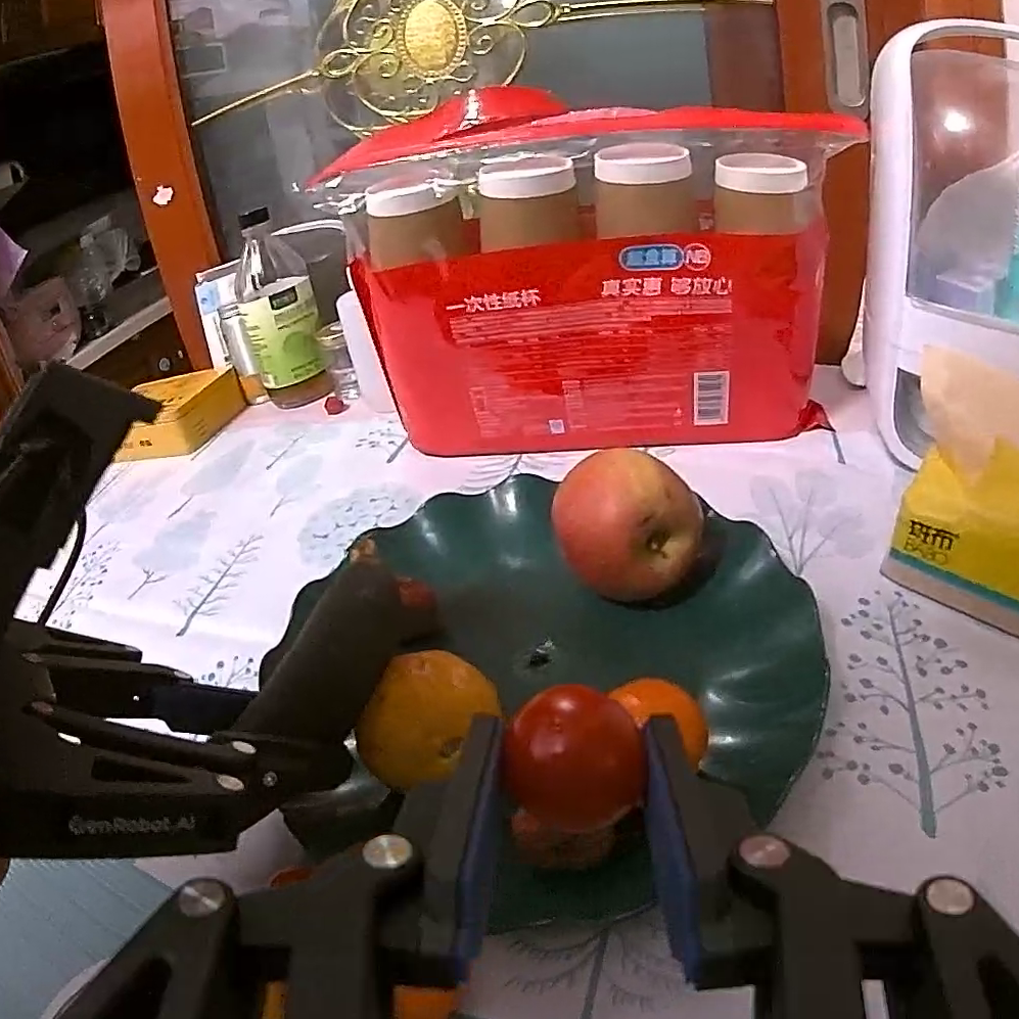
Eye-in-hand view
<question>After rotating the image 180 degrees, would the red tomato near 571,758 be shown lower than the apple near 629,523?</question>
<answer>no</answer>
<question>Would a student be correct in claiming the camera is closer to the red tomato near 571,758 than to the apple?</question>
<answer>yes</answer>
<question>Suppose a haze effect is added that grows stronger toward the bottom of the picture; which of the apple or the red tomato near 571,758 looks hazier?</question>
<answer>the red tomato</answer>
